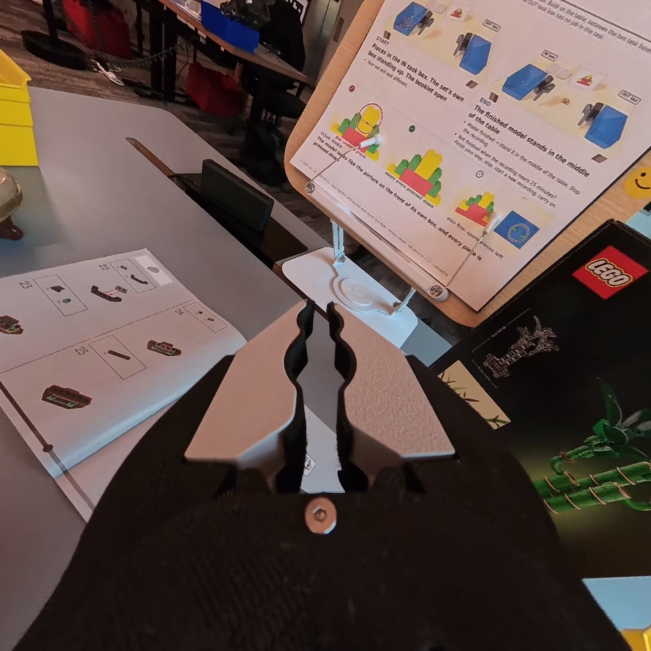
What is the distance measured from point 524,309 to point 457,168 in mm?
161

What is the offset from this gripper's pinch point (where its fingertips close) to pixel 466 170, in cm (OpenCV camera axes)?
(14.3, -14.3, 12.2)

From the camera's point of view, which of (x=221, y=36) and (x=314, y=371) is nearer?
(x=314, y=371)

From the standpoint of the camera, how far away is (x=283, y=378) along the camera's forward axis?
8.6cm

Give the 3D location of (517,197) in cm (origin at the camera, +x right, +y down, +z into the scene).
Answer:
(18.4, -12.2, 26.2)

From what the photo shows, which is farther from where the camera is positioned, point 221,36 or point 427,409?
point 221,36

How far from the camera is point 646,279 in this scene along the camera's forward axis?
164 mm

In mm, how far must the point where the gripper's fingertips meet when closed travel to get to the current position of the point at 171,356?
186

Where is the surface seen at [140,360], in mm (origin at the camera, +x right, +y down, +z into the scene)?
(-169, 32, 249)

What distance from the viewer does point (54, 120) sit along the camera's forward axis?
1.443ft

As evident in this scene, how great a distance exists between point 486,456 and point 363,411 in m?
0.030

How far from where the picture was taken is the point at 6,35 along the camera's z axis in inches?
80.60

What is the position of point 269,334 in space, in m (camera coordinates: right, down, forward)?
(-0.022, 0.003, 0.106)

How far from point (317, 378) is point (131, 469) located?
268 mm

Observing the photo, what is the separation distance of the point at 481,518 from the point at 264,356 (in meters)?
0.072

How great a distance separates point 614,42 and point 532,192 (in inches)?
4.61

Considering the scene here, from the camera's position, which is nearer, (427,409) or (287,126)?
(427,409)

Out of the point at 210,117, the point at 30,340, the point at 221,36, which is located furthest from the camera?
the point at 210,117

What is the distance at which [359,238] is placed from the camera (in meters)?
0.328

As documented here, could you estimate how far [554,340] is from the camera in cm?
20.2

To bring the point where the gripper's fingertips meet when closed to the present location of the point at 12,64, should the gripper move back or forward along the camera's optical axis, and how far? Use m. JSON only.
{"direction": "forward", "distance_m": 0.147}

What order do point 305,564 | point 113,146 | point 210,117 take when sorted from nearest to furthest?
1. point 305,564
2. point 113,146
3. point 210,117

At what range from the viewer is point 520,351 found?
219 millimetres

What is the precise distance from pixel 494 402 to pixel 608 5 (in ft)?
1.107

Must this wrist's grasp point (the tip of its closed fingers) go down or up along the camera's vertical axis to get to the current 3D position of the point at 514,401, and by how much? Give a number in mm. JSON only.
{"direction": "down", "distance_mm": 76}

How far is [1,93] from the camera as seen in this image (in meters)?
0.290

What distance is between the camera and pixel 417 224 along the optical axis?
0.975 ft
